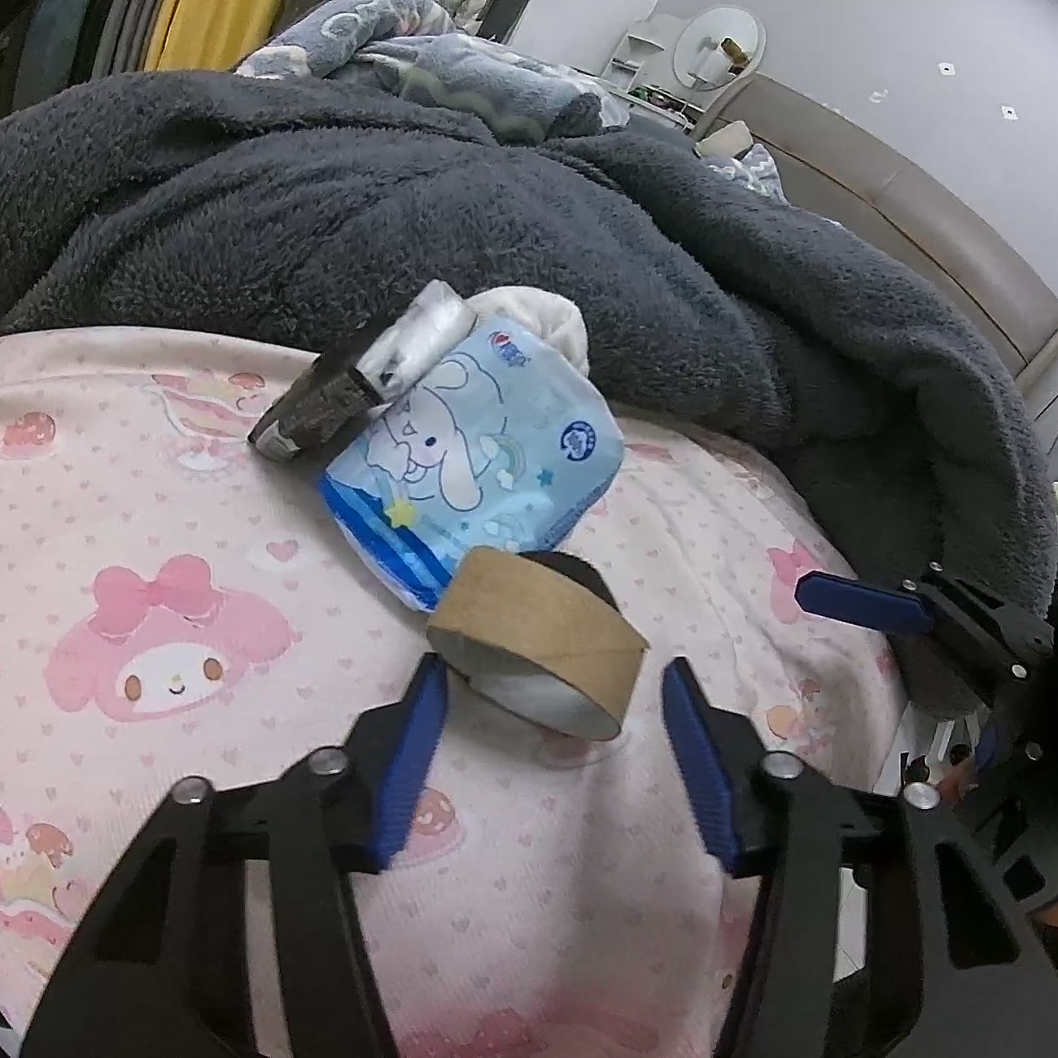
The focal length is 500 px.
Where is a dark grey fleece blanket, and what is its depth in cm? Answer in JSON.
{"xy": [272, 211], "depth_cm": 14.3}
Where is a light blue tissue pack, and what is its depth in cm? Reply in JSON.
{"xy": [498, 449], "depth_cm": 13.3}
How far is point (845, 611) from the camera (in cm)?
17.4
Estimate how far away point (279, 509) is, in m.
0.137
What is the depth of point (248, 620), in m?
0.112
